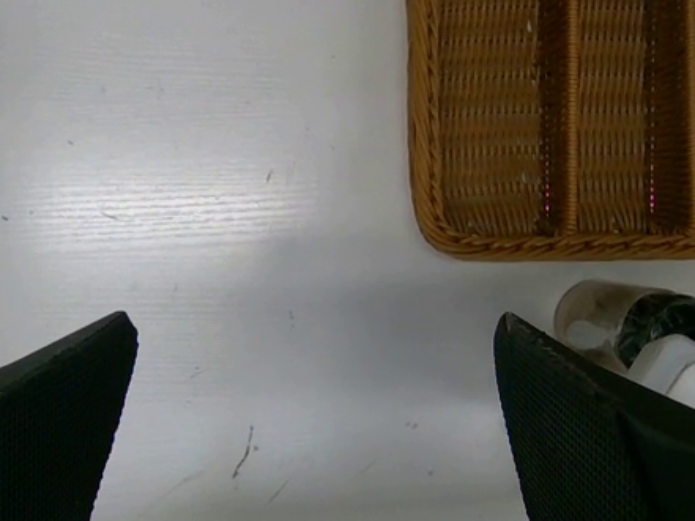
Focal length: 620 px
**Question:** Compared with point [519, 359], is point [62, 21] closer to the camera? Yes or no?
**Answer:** no

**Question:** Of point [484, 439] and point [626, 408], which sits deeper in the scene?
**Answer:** Between point [484, 439] and point [626, 408], the object deeper in the scene is point [484, 439].

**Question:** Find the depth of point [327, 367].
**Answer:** The depth of point [327, 367] is 456 millimetres.

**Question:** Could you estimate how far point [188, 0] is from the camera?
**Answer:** In this image, the depth of point [188, 0] is roughly 432 millimetres.

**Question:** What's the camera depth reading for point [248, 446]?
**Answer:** The z-distance from the camera to point [248, 446] is 452 millimetres.

